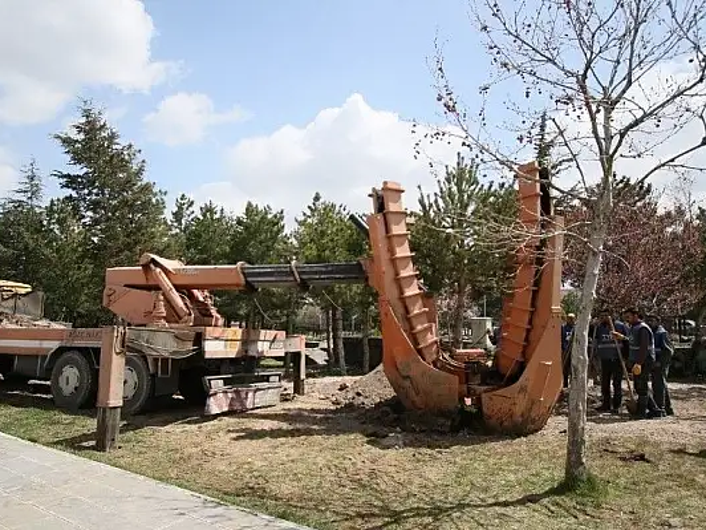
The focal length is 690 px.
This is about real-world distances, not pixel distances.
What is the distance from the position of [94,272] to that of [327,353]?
31.8 ft

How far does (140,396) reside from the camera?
10.8 metres

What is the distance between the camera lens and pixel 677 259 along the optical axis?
18.6 metres

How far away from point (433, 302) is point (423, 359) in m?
0.98

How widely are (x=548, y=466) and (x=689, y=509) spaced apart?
5.27 ft

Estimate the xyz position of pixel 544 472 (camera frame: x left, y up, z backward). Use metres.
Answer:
(-1.94, -2.10, -7.11)

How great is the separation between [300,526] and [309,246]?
1816cm

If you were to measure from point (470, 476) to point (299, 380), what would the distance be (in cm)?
674

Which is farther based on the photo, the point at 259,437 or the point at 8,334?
the point at 8,334

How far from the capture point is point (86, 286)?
2398cm

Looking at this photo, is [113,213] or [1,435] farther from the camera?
[113,213]

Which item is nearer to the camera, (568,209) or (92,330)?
(568,209)

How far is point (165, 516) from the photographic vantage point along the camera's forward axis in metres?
5.55

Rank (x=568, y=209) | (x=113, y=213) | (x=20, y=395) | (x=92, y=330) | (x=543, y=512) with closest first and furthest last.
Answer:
(x=543, y=512)
(x=568, y=209)
(x=92, y=330)
(x=20, y=395)
(x=113, y=213)

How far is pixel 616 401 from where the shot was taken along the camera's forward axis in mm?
11903

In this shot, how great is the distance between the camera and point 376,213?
33.1 feet

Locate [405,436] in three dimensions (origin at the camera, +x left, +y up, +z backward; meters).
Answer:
(-0.67, -2.20, -8.89)

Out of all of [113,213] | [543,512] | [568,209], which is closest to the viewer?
[543,512]

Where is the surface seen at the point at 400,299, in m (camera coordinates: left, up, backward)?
(-0.66, -0.49, -9.83)

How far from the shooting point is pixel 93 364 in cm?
1176

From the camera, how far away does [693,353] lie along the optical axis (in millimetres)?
20431

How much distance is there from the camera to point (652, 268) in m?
17.6

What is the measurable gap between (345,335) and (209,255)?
9872 mm
